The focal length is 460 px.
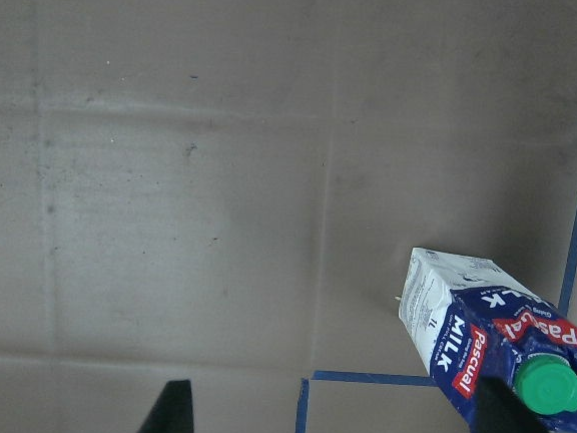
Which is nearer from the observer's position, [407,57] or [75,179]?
[407,57]

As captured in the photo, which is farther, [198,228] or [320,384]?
[320,384]

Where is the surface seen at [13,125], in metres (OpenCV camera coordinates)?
(-0.239, -0.079, 0.408)

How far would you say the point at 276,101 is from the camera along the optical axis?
0.400m

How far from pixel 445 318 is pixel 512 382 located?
75 millimetres

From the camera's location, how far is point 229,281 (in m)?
0.432

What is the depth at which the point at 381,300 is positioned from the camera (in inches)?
17.04

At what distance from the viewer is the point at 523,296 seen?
0.290m

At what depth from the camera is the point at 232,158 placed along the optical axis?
410mm

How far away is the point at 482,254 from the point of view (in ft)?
1.387

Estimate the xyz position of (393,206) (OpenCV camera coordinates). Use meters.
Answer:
(0.095, -0.009, 0.416)

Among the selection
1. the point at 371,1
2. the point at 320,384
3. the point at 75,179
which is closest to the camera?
the point at 371,1

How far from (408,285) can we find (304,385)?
0.143 meters

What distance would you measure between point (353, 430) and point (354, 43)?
0.366 meters

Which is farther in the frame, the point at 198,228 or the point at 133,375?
the point at 133,375

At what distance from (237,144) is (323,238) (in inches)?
4.45

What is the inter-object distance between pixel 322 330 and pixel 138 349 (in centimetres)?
17.6

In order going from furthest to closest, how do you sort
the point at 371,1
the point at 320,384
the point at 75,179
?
the point at 320,384
the point at 75,179
the point at 371,1

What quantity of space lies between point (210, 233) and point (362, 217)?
0.453ft

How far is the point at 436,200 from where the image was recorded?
1.359 feet

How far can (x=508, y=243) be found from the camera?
0.421m

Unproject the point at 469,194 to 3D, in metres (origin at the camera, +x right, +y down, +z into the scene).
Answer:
(0.163, -0.019, 0.413)

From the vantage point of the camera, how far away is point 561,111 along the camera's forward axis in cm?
39.7
